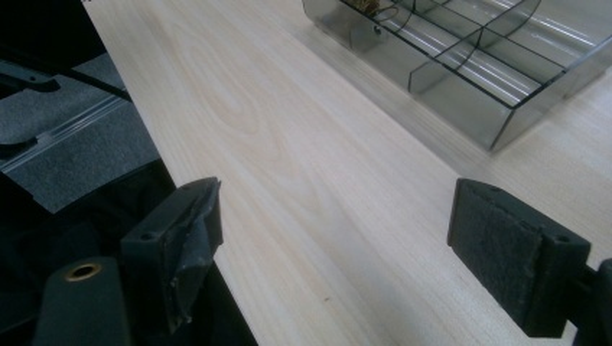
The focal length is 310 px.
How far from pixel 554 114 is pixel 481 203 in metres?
0.147

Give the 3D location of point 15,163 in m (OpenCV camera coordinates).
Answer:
(-1.130, -0.036, 1.214)

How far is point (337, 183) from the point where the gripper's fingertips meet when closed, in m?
0.072

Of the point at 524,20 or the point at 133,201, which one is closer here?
the point at 524,20

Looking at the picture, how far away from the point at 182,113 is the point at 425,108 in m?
0.175

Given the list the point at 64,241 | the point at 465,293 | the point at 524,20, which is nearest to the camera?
the point at 465,293

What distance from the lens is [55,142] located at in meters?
1.239

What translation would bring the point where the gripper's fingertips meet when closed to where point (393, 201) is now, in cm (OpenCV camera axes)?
(4.0, 0.9, 6.0)

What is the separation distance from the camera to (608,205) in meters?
0.153

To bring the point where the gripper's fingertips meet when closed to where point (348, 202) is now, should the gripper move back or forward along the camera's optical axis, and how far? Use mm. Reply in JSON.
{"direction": "forward", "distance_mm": 64}

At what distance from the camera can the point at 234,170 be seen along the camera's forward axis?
0.202m

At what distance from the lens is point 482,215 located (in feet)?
0.274

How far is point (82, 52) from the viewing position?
1370 millimetres

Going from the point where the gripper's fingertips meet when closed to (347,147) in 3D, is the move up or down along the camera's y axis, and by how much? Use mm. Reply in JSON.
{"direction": "up", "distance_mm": 22}

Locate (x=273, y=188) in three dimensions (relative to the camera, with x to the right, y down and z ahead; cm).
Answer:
(-1.9, 0.9, 19.0)

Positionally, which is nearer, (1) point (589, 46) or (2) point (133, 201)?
(1) point (589, 46)

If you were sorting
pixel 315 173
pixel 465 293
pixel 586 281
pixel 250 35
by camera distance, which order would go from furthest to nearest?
pixel 250 35
pixel 315 173
pixel 465 293
pixel 586 281

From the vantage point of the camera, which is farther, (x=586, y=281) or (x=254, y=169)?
(x=254, y=169)

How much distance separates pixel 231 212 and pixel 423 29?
0.627 feet

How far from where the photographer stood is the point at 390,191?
0.176m

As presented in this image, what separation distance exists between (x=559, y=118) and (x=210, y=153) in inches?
8.49

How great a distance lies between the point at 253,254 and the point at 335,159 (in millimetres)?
74

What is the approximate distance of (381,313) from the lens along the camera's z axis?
5.72 inches

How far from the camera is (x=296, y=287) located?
0.158 m

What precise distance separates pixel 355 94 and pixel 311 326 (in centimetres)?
14.9

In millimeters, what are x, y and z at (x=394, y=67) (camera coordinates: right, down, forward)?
(56, -66, 196)

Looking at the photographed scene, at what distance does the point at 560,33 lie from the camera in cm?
21.1
